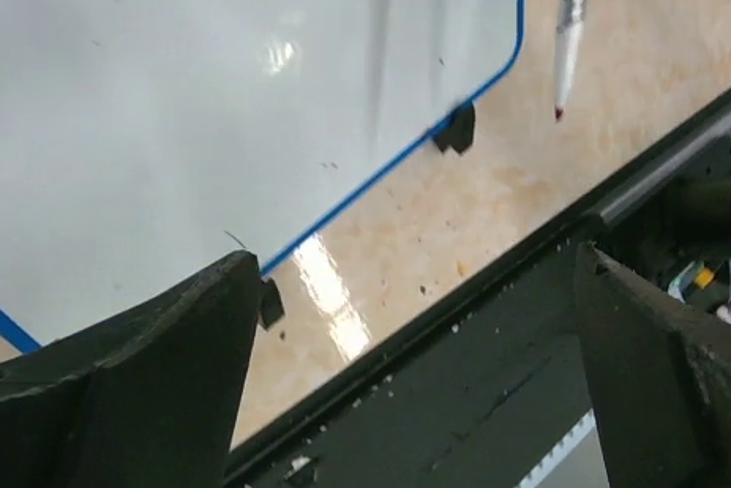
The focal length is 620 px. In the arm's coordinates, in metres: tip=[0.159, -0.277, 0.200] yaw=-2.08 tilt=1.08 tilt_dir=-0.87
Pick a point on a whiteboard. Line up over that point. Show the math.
Whiteboard: at (185, 19)
Where the gripper would land: (210, 258)
Error right in the image ≈ -0.038 m
Error up in the image ≈ 0.083 m
Image right, in the arm's axes = (cos(yaw), sin(yaw)) = (cos(-2.08), sin(-2.08)) = (-0.487, -0.873)
Image up, in the arm's axes = (-sin(yaw), cos(yaw)) = (0.873, -0.487)
Move = error right * image right + error up * image up = -0.038 * (-0.487, -0.873) + 0.083 * (0.873, -0.487) = (0.091, -0.007) m
Target = tip + move = (0.159, -0.277) + (0.091, -0.007) = (0.250, -0.284) m
Distance to move = sqrt(0.091^2 + (-0.007)^2) = 0.091 m
Lined up to begin with (within 0.02 m)? 0.091 >= 0.02, so no
